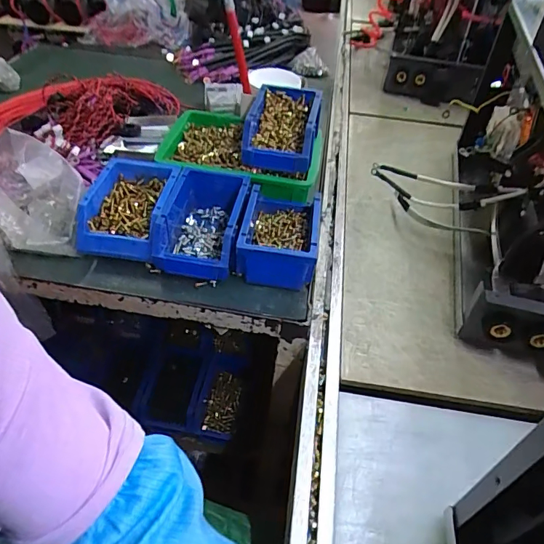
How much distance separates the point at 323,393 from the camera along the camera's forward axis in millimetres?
516

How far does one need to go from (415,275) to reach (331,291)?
0.144 m

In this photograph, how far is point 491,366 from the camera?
0.549 metres

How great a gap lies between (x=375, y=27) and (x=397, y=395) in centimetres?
122.0

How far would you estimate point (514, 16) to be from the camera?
0.744 m

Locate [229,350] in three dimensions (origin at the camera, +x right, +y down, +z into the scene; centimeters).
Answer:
(-9.1, 16.7, 93.2)

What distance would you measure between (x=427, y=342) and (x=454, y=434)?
120mm

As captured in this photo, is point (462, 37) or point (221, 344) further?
point (462, 37)

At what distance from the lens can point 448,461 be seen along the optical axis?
1.516 feet

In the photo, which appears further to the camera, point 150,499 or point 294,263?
point 294,263

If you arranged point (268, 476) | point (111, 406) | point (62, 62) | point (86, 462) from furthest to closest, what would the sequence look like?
point (62, 62) > point (268, 476) > point (111, 406) > point (86, 462)

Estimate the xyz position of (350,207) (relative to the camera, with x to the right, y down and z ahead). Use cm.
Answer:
(14.4, -11.8, 79.5)

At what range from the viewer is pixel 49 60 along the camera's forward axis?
3.641 ft

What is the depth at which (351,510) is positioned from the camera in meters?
0.421

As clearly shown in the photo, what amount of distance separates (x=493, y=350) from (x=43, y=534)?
520 millimetres

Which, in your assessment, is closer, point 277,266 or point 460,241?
point 277,266

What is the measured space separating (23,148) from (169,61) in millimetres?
588

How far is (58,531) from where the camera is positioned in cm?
23.7

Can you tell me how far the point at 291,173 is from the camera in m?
0.651

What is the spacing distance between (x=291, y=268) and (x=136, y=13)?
906mm

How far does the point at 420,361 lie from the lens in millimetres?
544

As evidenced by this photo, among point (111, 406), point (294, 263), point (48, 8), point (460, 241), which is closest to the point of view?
point (111, 406)

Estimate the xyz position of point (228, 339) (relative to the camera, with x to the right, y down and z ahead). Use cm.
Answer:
(-9.5, 14.6, 94.2)
